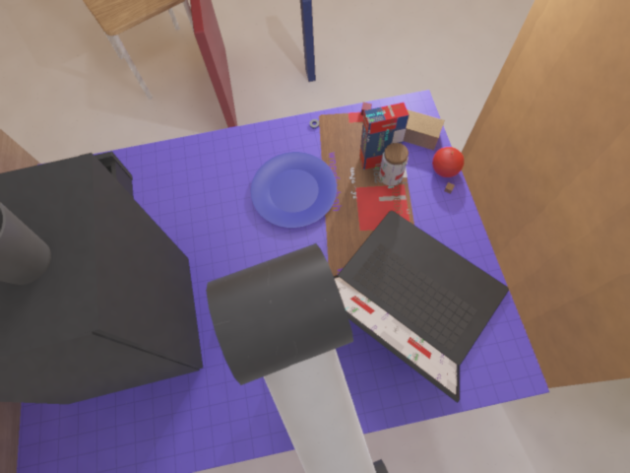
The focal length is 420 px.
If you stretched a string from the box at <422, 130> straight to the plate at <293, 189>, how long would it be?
That's roughly 36.3 centimetres.
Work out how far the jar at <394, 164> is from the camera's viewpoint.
It's about 99.3 centimetres away.
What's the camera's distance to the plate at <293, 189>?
Close to 108.9 centimetres.
